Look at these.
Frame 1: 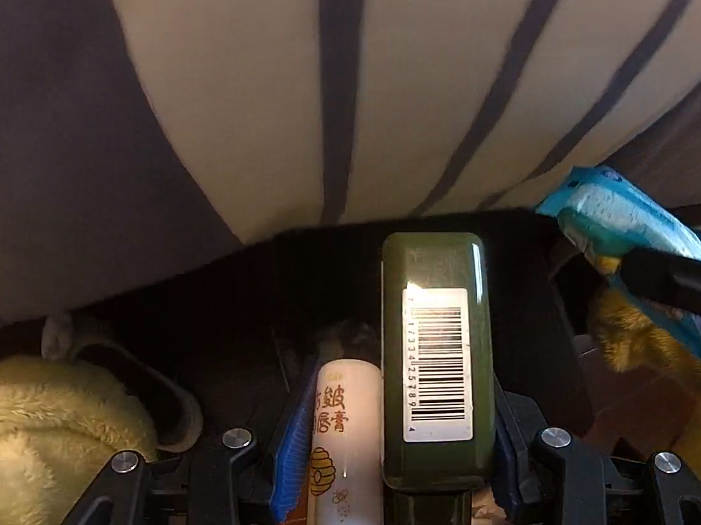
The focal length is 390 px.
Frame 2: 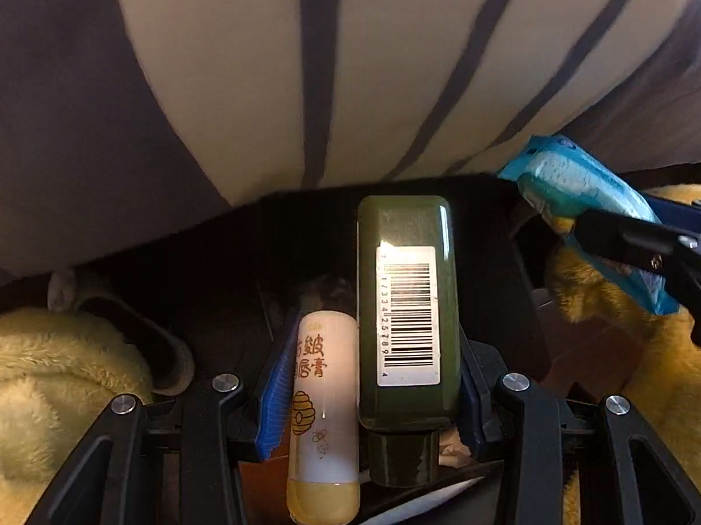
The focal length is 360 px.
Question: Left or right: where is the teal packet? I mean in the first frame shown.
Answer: Right

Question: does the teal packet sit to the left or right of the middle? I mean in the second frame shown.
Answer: Right

